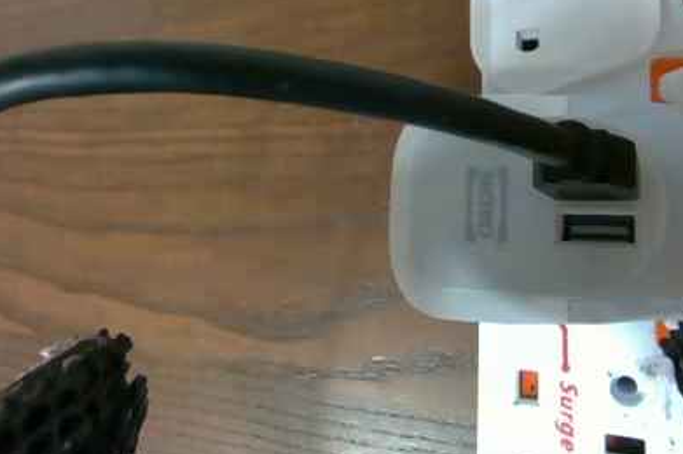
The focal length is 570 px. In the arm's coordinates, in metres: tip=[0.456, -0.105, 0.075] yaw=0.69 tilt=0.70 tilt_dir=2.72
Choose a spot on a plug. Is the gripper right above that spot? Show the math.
Plug: pixel (509, 254)
Spot straight below the gripper: (477, 324)
Offset right in the image: about 0.019 m
Offset up in the image: about 0.020 m
Image right, in the arm's axes = (cos(yaw), sin(yaw)) = (cos(0.69), sin(0.69)) = (0.771, 0.637)
Image up, in the arm's axes = (-sin(yaw), cos(yaw)) = (-0.637, 0.771)
Move = offset right * image right + offset up * image up = 0.019 * (0.771, 0.637) + 0.020 * (-0.637, 0.771) = (0.002, 0.028) m
New position = tip + move = (0.456, -0.105) + (0.002, 0.028) = (0.458, -0.077) m
Length of the move = sqrt(0.002^2 + 0.028^2) = 0.028 m
Lined up (within 0.02 m)? 0.028 >= 0.02, so no
